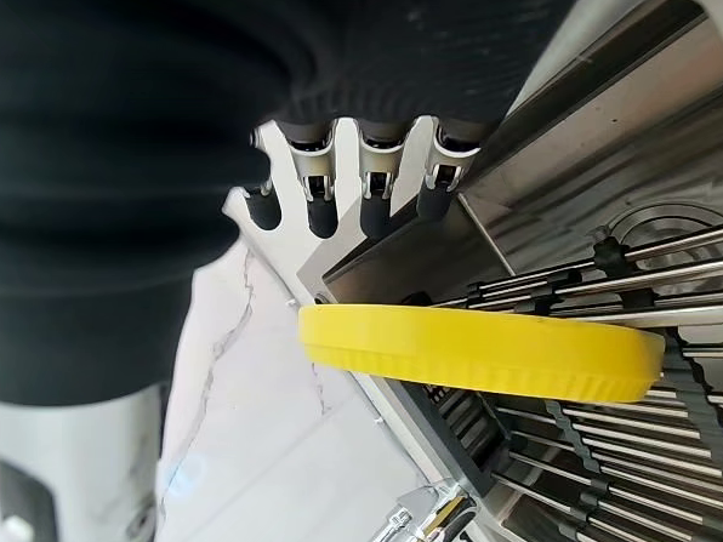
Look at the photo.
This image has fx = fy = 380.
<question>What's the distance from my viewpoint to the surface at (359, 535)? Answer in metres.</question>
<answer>0.473</answer>
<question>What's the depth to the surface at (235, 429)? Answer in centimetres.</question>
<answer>44.7</answer>
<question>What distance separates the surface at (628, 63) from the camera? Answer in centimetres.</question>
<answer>18.1</answer>
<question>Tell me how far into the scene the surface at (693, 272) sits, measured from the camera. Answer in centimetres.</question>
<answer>15.0</answer>
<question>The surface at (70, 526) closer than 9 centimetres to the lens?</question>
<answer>yes</answer>
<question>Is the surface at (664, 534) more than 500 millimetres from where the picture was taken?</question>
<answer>no</answer>
